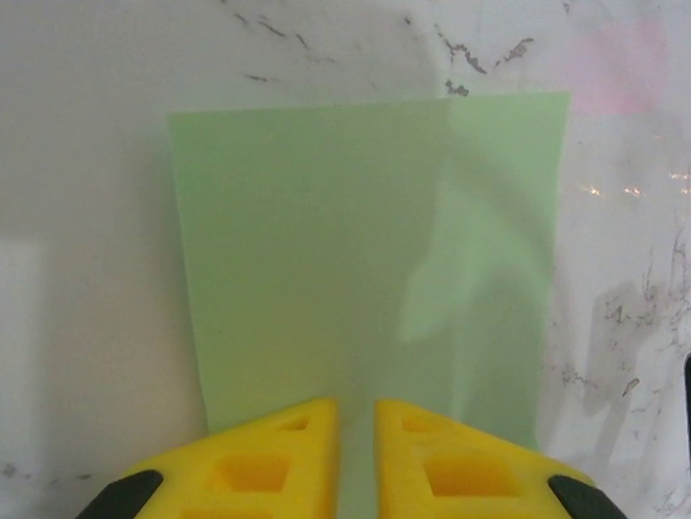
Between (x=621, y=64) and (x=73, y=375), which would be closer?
(x=73, y=375)

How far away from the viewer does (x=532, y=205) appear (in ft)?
0.397

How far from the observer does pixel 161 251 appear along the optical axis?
0.067 meters

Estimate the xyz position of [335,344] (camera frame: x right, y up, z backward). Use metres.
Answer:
(-0.002, -0.016, -0.090)

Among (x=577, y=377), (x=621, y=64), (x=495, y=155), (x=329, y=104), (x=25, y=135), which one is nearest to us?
(x=25, y=135)

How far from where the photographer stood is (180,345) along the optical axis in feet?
0.233

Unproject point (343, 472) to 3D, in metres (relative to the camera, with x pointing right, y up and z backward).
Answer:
(0.000, -0.043, -0.098)

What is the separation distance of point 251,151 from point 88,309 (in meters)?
0.031

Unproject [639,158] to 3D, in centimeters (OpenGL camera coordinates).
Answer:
(9.2, 3.2, -15.3)

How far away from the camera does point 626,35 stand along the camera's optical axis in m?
0.133

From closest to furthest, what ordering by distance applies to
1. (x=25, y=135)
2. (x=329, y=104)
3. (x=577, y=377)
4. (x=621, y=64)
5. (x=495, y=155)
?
(x=25, y=135) → (x=329, y=104) → (x=495, y=155) → (x=621, y=64) → (x=577, y=377)

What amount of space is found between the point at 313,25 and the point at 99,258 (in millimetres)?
45

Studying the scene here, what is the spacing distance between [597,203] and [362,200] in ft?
0.294

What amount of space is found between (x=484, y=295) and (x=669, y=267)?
0.120 meters

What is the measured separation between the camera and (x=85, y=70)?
5.7cm

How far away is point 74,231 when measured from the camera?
0.060 meters

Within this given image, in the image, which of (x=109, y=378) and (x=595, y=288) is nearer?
(x=109, y=378)

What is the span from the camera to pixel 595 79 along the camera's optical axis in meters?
0.127

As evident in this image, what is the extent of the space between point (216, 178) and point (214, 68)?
15 mm

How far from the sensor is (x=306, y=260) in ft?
0.268

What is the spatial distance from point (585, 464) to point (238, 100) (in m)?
0.181

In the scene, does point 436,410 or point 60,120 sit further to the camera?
point 436,410

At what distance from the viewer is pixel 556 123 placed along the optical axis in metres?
0.120
